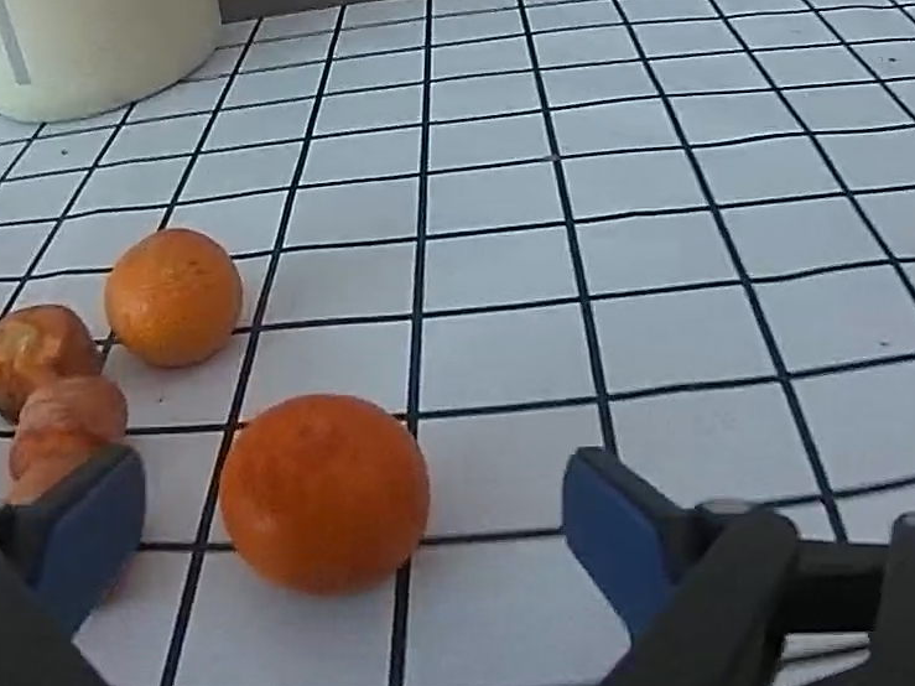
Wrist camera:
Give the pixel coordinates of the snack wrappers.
snack wrappers not visible
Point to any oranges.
(326, 495)
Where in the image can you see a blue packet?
not in the image
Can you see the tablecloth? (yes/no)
yes
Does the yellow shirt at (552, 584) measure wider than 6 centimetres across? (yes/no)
not in the image
